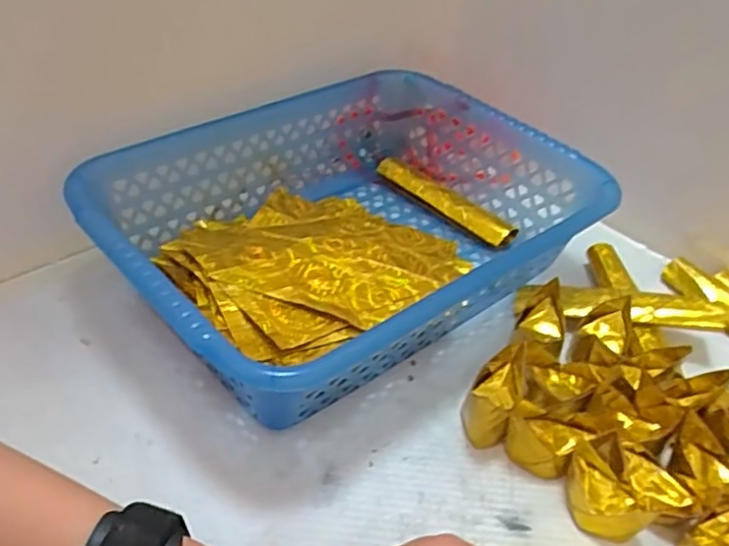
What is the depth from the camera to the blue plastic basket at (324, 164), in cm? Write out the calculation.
Opposite edges: (66, 182), (620, 199)
Physical size across the view ≈ 39.4 cm
Size in pixels = √((620 − 66)² + (199 − 182)²) = 554 px
Focal length ≈ 670 px
Depth = focal length × physical size ÷ size in pixels = 670 × 39.4 ÷ 554 = 47.6 cm
